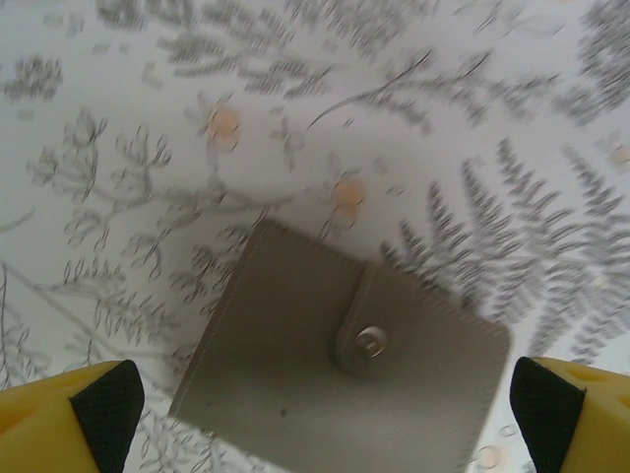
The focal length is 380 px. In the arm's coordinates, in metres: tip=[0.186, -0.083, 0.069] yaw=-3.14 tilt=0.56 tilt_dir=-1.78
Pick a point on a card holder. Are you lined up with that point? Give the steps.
Card holder: pixel (335, 365)
Where the gripper would land: (311, 348)
Offset right in the picture ≈ 0.008 m
Offset up in the picture ≈ -0.006 m
Picture right, in the arm's axes = (cos(yaw), sin(yaw)) = (cos(-3.14), sin(-3.14)) = (-1.000, -0.002)
Picture up, in the arm's axes = (-sin(yaw), cos(yaw)) = (0.002, -1.000)
Move = offset right × picture right + offset up × picture up = 0.008 × (-1.000, -0.002) + (-0.006) × (0.002, -1.000) = (-0.008, 0.006) m
New position = tip + move = (0.186, -0.083) + (-0.008, 0.006) = (0.178, -0.077) m
Distance to move = √((-0.008)² + 0.006²) = 0.010 m
Lined up (within 0.02 m)? 0.010 < 0.02, so yes
